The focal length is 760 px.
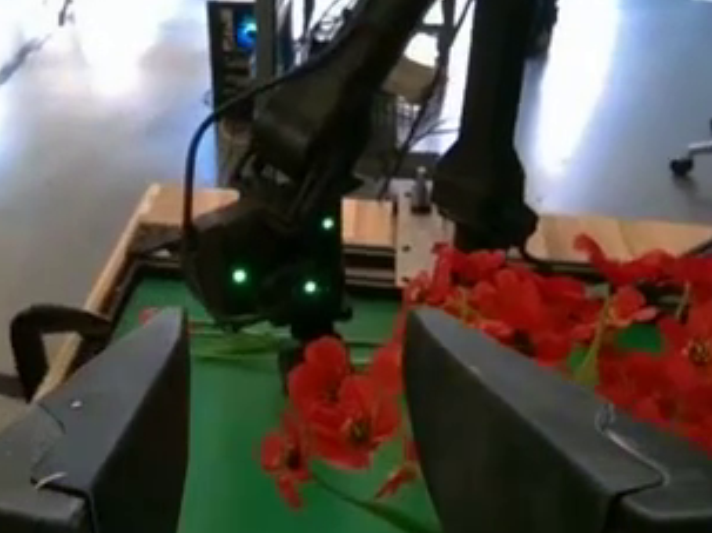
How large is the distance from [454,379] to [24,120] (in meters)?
3.08

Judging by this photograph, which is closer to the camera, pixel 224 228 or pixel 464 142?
pixel 224 228

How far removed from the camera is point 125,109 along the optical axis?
2.94 meters

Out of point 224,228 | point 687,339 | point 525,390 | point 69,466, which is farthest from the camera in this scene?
point 224,228

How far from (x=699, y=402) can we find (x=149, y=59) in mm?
3329

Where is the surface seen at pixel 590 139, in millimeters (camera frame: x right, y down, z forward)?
(827, -462, 2885)

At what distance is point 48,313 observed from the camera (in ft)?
2.33

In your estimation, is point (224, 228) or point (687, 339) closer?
point (687, 339)

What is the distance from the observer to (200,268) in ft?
1.86

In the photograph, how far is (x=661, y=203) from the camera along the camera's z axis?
2564 millimetres

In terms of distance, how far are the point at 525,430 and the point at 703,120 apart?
3267 mm

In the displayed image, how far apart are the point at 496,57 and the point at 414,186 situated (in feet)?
1.02

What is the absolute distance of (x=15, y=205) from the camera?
7.786 ft

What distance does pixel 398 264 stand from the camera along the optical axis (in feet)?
2.79

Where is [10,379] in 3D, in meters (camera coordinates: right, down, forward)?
(-0.857, 0.284, 1.798)

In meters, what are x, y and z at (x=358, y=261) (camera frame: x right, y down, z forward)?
(-0.001, -0.006, 0.856)

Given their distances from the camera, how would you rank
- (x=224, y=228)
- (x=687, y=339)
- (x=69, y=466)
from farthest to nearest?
(x=224, y=228) > (x=687, y=339) > (x=69, y=466)

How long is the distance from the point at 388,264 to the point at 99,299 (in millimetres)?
314

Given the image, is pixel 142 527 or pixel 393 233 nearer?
pixel 142 527

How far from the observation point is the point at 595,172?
2704 millimetres

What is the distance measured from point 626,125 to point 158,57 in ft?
6.43

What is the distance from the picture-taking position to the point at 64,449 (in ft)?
0.21

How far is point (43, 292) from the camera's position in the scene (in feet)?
6.76
